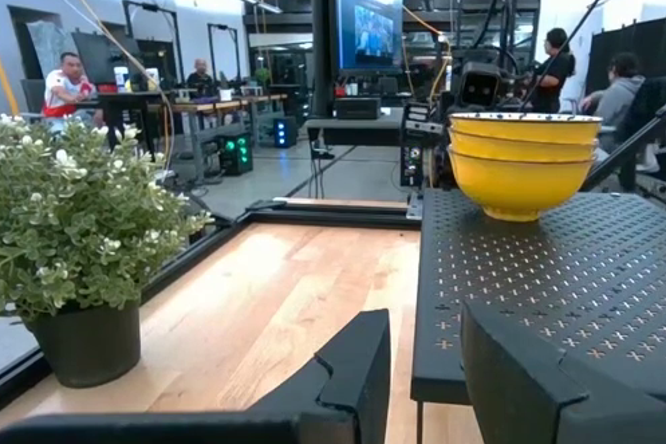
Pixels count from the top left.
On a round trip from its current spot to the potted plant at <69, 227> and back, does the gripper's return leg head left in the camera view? no
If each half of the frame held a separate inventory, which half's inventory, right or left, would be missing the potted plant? right
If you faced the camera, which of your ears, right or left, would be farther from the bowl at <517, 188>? right
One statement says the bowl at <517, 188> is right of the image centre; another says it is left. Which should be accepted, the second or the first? the first
